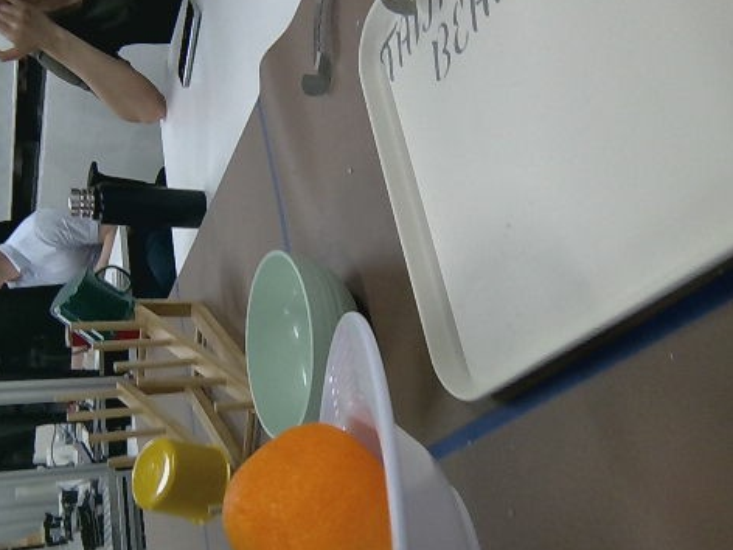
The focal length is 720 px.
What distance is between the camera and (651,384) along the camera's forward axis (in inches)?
11.54

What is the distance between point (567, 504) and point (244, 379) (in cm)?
40.4

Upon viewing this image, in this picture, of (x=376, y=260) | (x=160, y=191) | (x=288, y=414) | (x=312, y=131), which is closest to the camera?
(x=376, y=260)

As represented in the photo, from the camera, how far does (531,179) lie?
35.2cm

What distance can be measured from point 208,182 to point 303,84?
0.687 meters

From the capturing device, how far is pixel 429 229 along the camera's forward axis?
43.1cm

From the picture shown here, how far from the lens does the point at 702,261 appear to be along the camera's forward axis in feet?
0.840

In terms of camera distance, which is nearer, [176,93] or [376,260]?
[376,260]

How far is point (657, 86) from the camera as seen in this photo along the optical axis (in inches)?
11.31

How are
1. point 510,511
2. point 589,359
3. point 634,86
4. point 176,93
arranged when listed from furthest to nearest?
point 176,93 → point 510,511 → point 589,359 → point 634,86

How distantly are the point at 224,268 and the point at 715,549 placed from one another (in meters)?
0.626

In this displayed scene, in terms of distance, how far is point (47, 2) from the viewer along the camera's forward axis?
1.467 meters

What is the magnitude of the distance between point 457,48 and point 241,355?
435 millimetres

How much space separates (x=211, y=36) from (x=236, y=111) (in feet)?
0.769

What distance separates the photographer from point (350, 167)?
20.96 inches

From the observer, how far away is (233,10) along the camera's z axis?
3.733 feet

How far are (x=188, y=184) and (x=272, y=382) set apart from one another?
0.898 m

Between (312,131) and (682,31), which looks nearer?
(682,31)

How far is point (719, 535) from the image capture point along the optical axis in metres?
0.266

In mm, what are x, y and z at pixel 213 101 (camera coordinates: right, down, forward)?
(-266, -302, 1238)

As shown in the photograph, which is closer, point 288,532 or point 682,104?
point 288,532

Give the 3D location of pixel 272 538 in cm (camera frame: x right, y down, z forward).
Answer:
(-2.6, 7.3, 19.9)

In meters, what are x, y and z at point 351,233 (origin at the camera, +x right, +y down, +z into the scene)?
(-0.011, -0.030, 0.529)
